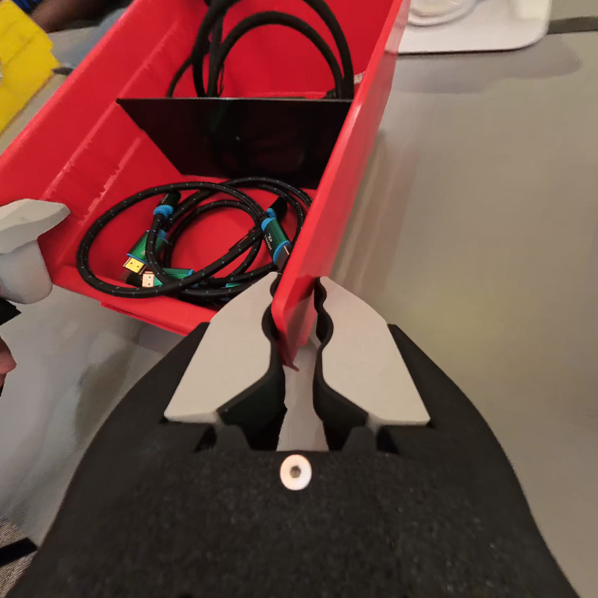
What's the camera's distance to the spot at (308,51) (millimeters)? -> Depth: 243 mm.
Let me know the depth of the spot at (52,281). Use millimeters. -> 181 mm or so.
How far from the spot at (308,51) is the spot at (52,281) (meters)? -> Straight line: 0.301 m.
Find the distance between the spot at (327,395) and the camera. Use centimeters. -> About 6.9 cm.
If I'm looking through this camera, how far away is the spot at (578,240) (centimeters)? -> It's roughly 18.1 cm from the lens.
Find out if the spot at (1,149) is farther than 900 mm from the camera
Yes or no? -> No
